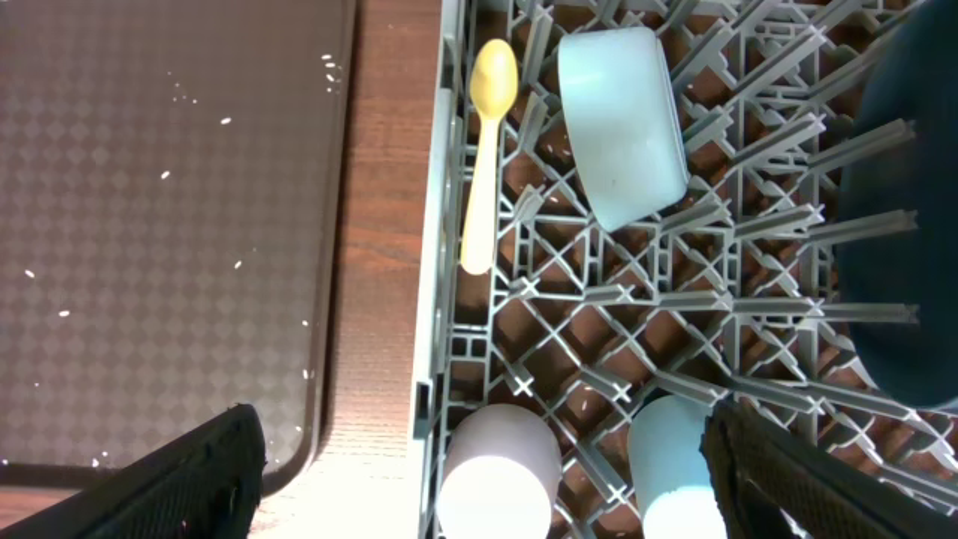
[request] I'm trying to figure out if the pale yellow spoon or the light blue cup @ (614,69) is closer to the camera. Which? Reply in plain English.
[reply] The closer one is the light blue cup.
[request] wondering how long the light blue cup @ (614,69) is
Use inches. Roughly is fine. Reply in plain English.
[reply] It measures roughly 4 in.
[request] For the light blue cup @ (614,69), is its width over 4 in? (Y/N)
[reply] N
